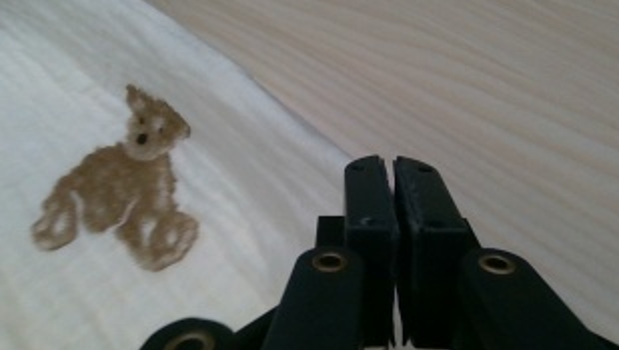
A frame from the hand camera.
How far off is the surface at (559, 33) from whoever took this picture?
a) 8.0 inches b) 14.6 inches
a
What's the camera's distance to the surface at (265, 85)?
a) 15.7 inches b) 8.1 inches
b
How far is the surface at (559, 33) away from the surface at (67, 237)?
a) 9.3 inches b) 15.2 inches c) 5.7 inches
a
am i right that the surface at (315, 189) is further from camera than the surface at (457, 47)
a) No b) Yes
a
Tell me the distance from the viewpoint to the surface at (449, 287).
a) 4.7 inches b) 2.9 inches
b
